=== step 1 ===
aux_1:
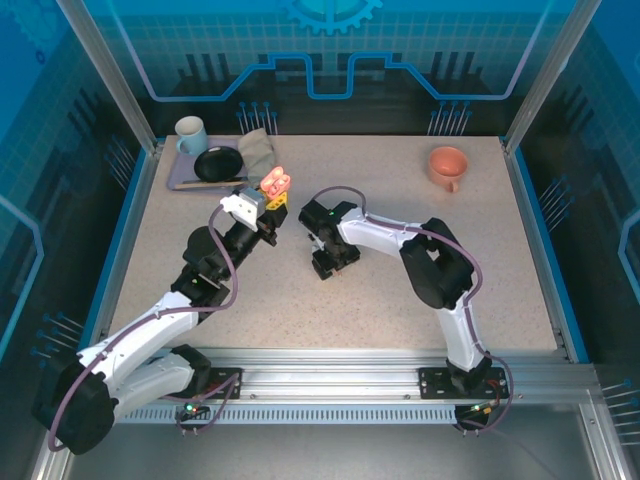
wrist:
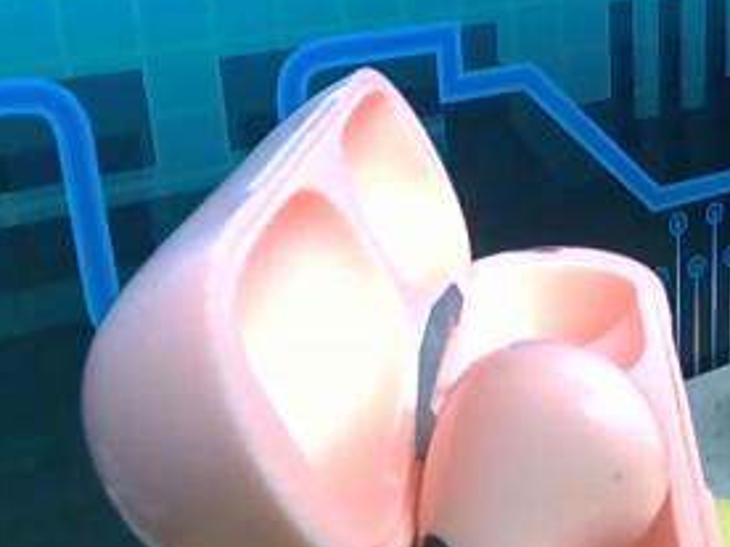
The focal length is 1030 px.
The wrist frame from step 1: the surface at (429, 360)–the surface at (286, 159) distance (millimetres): 19
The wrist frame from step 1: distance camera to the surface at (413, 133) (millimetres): 99
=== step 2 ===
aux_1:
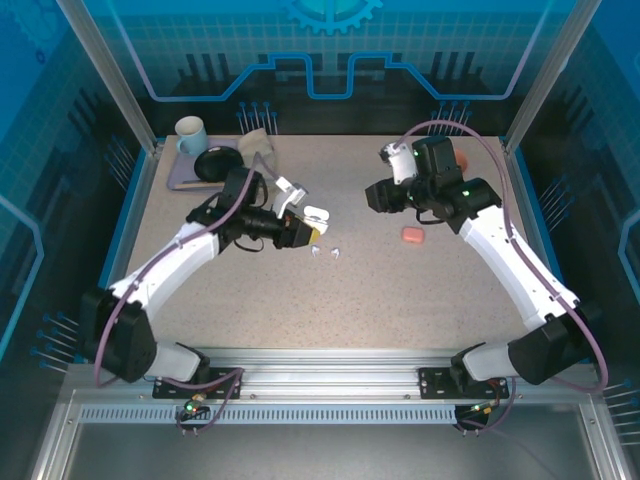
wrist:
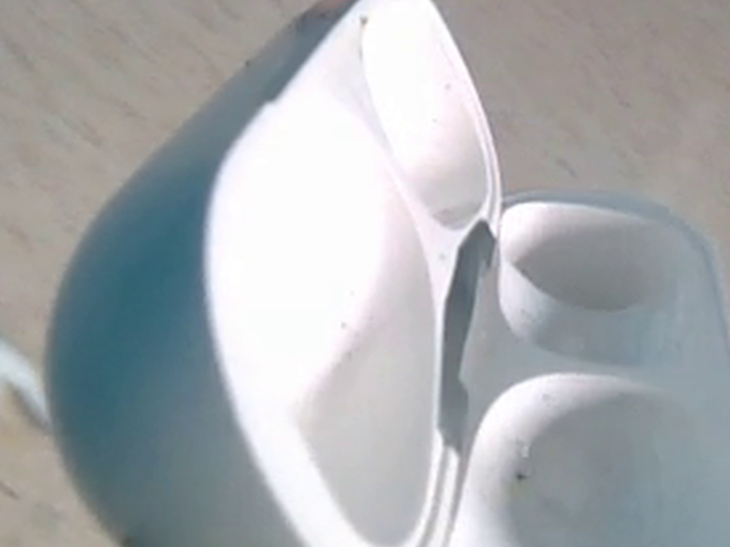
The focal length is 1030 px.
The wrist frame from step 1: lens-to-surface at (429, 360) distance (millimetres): 78
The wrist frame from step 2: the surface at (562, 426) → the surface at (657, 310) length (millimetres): 19
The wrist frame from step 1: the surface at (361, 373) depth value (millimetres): 68
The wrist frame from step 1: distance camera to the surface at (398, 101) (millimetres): 97
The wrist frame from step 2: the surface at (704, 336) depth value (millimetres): 74
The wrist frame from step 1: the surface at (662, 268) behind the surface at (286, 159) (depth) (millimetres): 677
